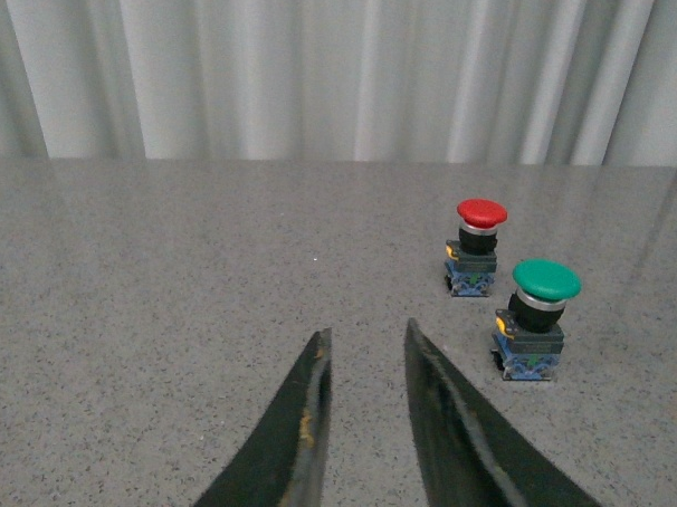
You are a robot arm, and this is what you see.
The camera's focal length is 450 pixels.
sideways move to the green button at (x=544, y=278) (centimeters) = right by 12.9
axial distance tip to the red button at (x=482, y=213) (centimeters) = 23.4
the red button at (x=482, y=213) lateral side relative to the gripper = right
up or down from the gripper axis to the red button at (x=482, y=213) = down
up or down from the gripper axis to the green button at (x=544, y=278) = down
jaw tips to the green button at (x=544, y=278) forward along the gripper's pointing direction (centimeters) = 14.7
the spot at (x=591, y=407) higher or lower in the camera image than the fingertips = lower
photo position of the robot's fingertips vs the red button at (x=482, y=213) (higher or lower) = lower
